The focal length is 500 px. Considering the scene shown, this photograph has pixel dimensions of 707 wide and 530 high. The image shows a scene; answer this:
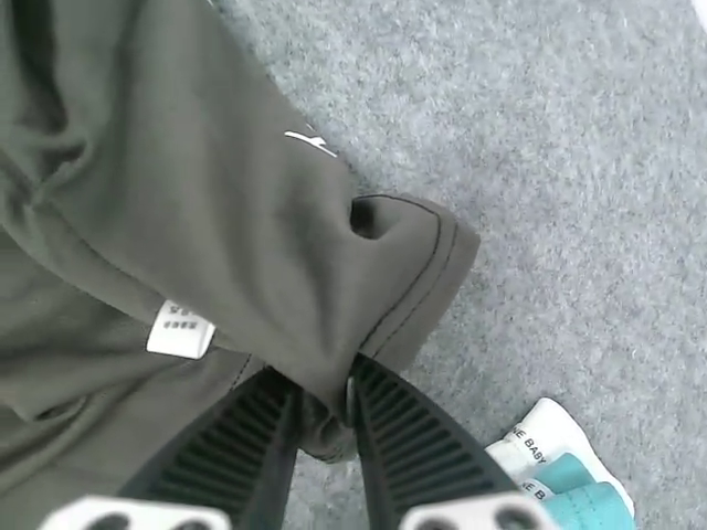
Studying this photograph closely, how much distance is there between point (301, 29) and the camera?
186 mm

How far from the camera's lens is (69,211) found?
0.469ft

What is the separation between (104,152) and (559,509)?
193mm

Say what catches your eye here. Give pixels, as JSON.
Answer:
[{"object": "white care label", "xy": [179, 327]}]

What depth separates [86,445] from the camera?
0.153m

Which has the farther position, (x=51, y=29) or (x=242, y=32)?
(x=242, y=32)

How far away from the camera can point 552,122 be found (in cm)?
23.2

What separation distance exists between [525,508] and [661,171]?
245 millimetres

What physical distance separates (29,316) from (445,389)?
0.507 feet

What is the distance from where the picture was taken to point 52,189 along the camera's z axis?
0.465 feet

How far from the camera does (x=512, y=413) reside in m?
0.229

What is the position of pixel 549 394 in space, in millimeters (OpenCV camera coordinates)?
(88, 61, 238)

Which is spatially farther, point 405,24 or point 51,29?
point 405,24

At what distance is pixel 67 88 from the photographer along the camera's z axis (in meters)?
0.144

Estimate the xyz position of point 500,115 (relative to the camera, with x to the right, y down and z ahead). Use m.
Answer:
(0.060, -0.067, 0.221)

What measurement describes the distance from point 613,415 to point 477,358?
0.300ft

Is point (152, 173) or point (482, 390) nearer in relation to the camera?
point (152, 173)

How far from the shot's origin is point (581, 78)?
238 mm
